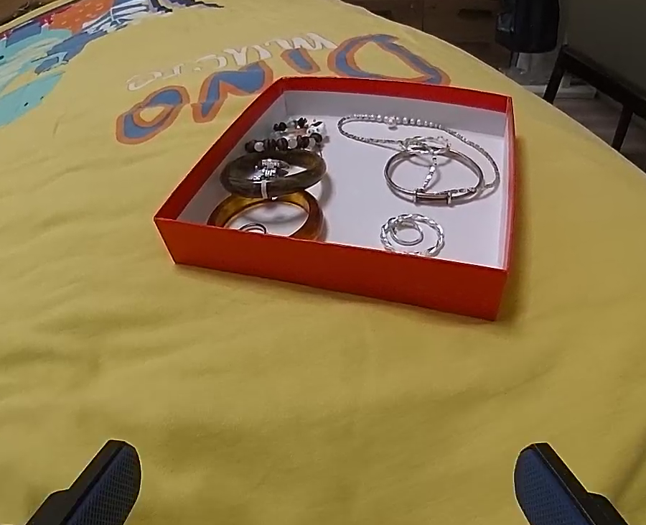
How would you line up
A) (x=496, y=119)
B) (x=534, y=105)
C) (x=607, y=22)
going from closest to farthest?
(x=496, y=119) → (x=534, y=105) → (x=607, y=22)

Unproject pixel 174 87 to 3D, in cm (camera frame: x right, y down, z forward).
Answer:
(-17.4, -21.1, 47.7)

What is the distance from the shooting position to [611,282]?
0.23m

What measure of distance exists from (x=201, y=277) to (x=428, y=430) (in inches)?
6.22

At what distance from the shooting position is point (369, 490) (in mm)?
158

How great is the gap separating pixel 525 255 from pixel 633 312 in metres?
0.07

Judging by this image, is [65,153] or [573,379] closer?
[573,379]

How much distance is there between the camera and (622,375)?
0.18 metres

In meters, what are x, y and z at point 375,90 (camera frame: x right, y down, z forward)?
(0.044, -0.148, 0.359)

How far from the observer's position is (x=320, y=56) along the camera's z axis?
19.83 inches

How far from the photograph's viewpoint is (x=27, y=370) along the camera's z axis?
0.21 metres

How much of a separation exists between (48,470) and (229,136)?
0.832 ft

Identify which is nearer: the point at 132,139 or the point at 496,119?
the point at 496,119

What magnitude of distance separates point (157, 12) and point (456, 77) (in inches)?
35.75

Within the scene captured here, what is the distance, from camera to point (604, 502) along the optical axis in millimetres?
68

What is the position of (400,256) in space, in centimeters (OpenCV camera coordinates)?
(3.6, -0.3, 20.8)

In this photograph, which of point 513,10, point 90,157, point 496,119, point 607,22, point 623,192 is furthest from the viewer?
point 513,10

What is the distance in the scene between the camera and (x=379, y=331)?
0.21 m

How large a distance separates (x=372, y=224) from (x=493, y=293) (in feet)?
0.32

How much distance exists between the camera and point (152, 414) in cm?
18.8

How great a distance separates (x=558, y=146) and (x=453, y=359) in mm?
250

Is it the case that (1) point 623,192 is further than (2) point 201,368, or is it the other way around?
(1) point 623,192

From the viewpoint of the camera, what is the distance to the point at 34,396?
0.20 metres
